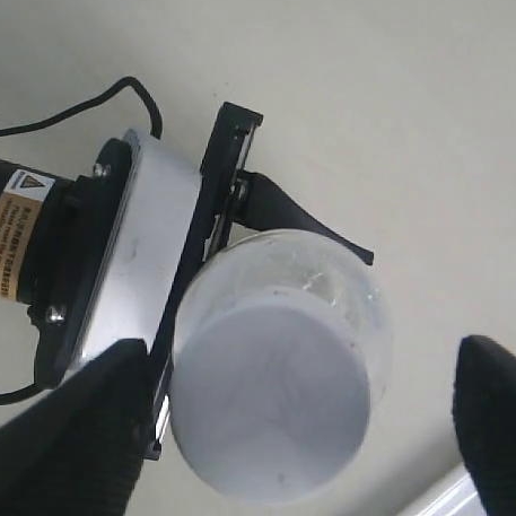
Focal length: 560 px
The straight-line distance between the gripper tips and the bottle cap seen at (x=274, y=410) is 16mm.
